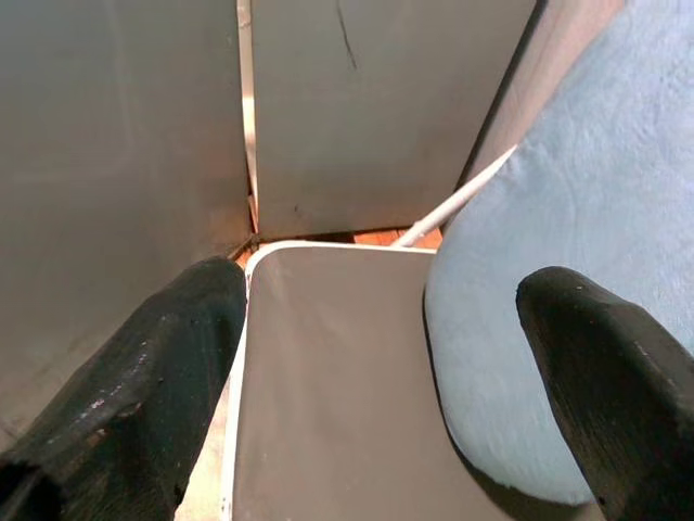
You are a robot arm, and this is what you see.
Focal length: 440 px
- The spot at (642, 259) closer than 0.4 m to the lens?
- Yes
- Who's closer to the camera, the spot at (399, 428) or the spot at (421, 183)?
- The spot at (399, 428)
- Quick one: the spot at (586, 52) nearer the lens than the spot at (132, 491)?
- No
